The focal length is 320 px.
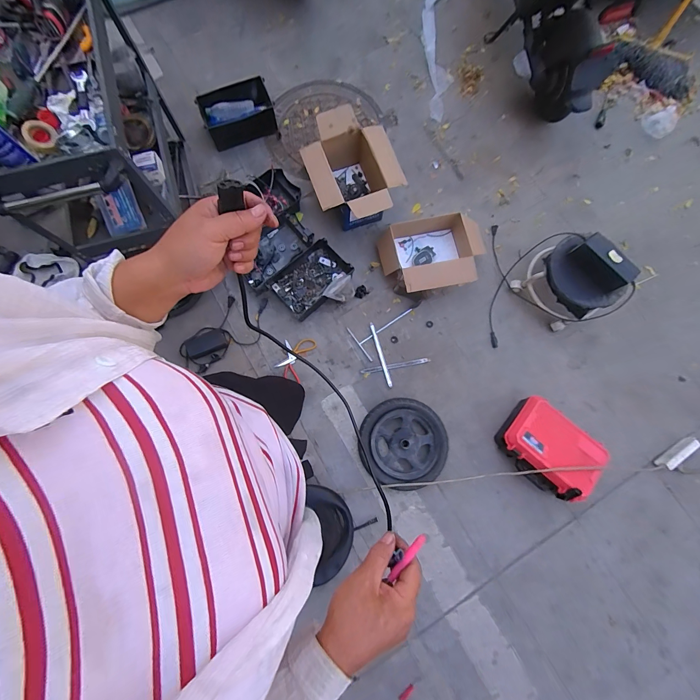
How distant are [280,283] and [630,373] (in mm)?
1588

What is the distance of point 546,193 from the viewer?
1.661m

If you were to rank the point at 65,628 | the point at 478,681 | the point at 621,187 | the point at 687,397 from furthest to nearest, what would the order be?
the point at 621,187 → the point at 687,397 → the point at 478,681 → the point at 65,628

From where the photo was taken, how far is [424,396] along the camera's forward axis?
1384 millimetres

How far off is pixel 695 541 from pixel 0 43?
2802 millimetres

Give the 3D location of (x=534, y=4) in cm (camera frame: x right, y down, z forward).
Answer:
(87.2, -163.9, 158.3)

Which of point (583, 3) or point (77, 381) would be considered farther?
point (583, 3)

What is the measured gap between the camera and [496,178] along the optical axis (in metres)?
1.659

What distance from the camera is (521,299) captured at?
5.003ft

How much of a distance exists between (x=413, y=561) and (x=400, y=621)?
5.7 cm

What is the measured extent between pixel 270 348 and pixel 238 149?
106.7 cm

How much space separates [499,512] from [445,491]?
8.74 inches

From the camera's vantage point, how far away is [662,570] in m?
1.273

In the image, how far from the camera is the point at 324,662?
28.5cm

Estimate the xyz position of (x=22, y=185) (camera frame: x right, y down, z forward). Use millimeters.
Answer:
(-791, -396, 759)

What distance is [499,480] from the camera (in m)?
1.342

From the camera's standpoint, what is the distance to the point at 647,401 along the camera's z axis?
1421 mm

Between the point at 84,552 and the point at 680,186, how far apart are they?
2.592 meters

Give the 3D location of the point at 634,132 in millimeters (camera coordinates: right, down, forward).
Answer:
(1514, -1160, 1789)

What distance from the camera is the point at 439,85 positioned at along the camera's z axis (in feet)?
5.927

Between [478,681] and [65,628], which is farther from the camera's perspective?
[478,681]

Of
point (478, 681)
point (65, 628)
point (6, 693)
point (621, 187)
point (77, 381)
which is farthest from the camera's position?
point (621, 187)

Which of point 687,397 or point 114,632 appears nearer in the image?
point 114,632
